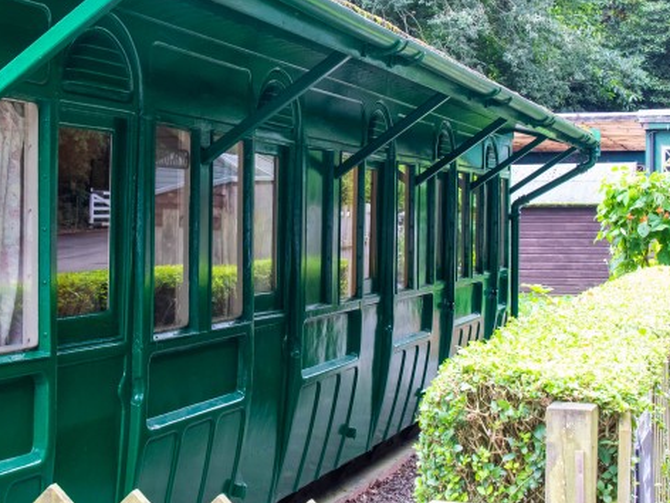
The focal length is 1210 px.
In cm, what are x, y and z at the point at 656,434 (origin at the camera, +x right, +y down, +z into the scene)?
(112, 64, 430)

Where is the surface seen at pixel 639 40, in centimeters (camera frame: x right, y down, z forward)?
(956, -663, 3845)

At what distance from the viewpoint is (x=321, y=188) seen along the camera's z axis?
7.80 meters

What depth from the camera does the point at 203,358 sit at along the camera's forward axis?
602 centimetres

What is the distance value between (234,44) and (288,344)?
1.90 m

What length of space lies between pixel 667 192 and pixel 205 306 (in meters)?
7.15

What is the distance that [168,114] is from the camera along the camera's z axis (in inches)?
217

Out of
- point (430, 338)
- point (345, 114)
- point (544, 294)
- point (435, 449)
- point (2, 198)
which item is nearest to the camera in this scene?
point (435, 449)

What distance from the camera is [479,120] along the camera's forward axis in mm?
11746

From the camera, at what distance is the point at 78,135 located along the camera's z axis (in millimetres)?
4827

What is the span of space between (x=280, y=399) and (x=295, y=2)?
9.92ft

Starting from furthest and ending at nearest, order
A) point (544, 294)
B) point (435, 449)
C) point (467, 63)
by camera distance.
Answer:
point (467, 63) > point (544, 294) > point (435, 449)

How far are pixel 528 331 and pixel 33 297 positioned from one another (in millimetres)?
1861

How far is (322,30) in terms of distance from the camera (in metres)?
5.29

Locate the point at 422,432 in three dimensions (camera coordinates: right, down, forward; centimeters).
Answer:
(26, 55, 370)

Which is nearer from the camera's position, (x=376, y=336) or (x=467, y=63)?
(x=376, y=336)

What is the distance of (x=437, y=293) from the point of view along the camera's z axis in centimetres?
1091

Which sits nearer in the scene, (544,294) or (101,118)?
(101,118)

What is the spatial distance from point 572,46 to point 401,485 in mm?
24177

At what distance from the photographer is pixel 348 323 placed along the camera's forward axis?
839 centimetres

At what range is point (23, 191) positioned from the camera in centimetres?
450

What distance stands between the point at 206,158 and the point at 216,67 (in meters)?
0.47

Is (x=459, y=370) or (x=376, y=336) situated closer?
(x=459, y=370)
